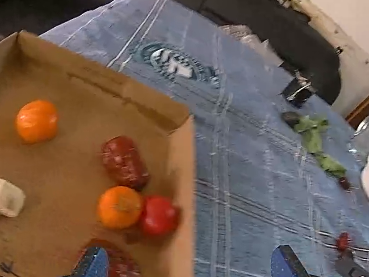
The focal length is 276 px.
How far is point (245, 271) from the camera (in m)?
0.25
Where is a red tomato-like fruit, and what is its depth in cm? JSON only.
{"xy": [160, 216], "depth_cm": 20.2}
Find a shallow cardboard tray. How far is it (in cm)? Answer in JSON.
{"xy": [187, 214], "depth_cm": 20.8}
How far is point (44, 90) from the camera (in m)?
0.23
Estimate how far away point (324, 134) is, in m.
0.58
